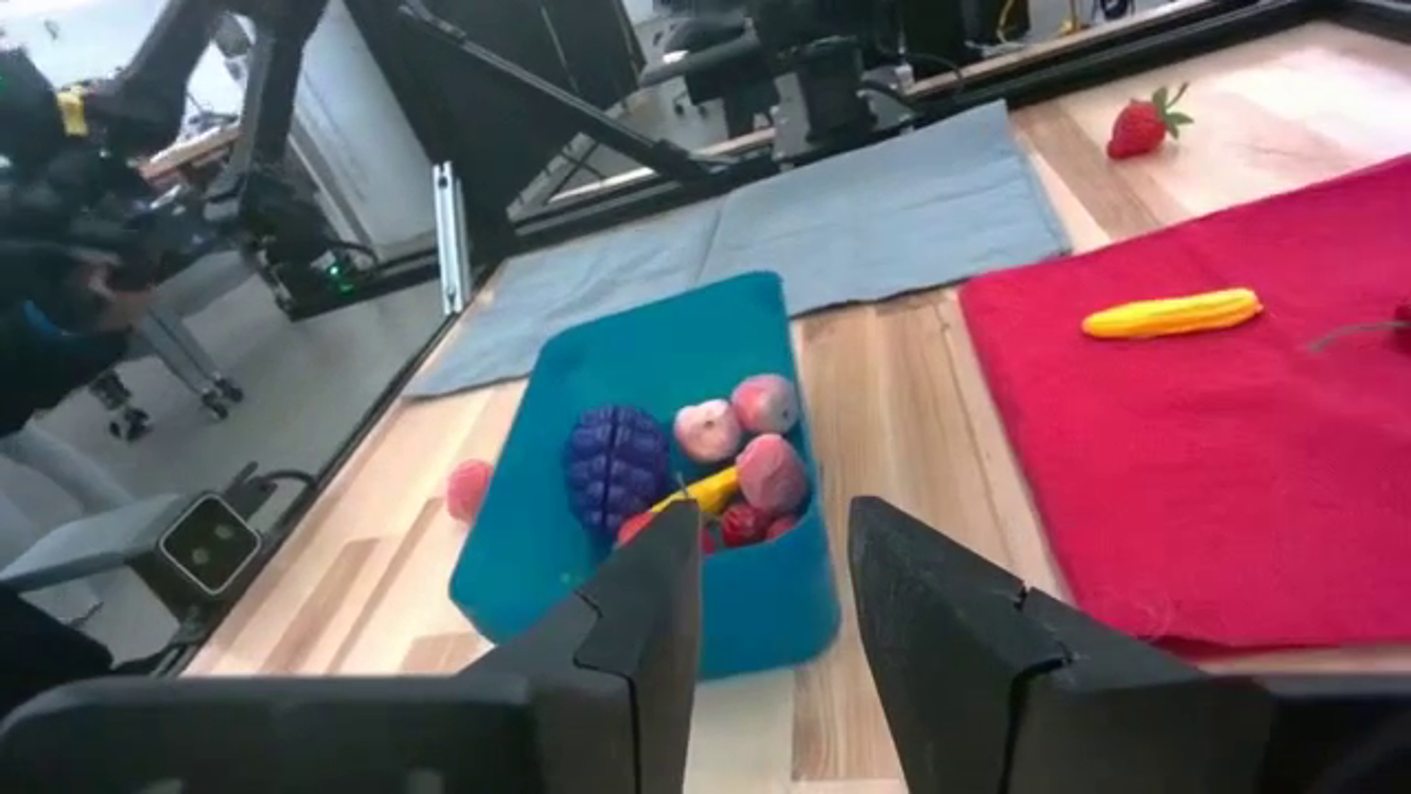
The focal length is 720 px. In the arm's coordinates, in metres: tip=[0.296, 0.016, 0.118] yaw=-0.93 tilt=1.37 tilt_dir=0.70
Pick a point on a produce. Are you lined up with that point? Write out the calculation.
Produce: pixel (1213, 309)
Going straight down, the gripper lands: below the picture
Gap right in the picture ≈ 0.178 m
Gap up in the picture ≈ 0.192 m
Picture right, in the arm's axes = (cos(yaw), sin(yaw)) = (cos(-0.93), sin(-0.93)) = (0.598, -0.802)
Picture up, in the arm's axes = (-sin(yaw), cos(yaw)) = (0.802, 0.598)
Move = gap right × picture right + gap up × picture up = 0.178 × (0.598, -0.802) + 0.192 × (0.802, 0.598) = (0.260, -0.028) m
New position = tip + move = (0.296, 0.016) + (0.260, -0.028) = (0.556, -0.012) m
Length of the move = √(0.260² + (-0.028)²) = 0.262 m
Lined up (within 0.02 m)? 0.262 ≥ 0.02, so no
